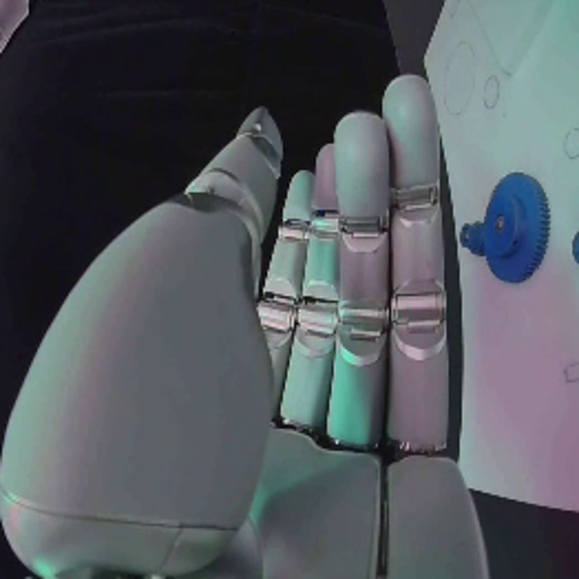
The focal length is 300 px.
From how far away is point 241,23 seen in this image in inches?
31.06

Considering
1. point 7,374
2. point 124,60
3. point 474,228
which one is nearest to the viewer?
point 474,228

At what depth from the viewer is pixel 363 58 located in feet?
2.563

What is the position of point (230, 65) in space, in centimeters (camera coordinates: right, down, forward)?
(-15.1, -51.9, 75.2)

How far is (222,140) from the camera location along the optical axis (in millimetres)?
693

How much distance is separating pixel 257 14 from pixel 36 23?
1.114 meters

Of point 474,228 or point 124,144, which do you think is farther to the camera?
point 124,144

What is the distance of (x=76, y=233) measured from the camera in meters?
0.633

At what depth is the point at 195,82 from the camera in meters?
0.734

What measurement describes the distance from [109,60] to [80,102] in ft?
0.525

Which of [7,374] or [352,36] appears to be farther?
[352,36]

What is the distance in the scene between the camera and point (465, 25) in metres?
0.231

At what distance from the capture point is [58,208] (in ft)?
2.109

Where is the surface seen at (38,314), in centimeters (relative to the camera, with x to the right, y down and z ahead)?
(-63.4, 7.1, 58.7)

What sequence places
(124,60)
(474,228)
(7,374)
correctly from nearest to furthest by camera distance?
1. (474,228)
2. (7,374)
3. (124,60)

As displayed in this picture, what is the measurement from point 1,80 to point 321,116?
1364 millimetres

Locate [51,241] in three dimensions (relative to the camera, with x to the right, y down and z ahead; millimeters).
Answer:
(-630, -91, 624)

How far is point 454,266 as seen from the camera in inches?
10.92

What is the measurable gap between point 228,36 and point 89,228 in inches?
24.76

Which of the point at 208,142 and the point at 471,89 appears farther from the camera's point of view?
the point at 208,142

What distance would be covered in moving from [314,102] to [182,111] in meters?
0.362

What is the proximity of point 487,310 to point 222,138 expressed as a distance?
0.659m

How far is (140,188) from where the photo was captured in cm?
66.1
